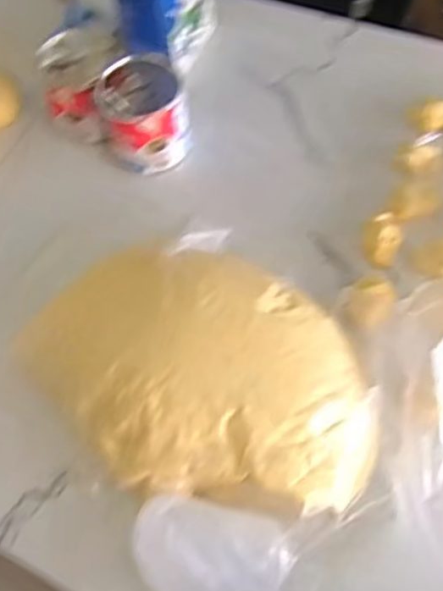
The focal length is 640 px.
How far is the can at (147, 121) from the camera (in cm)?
58.0
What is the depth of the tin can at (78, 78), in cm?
60.9
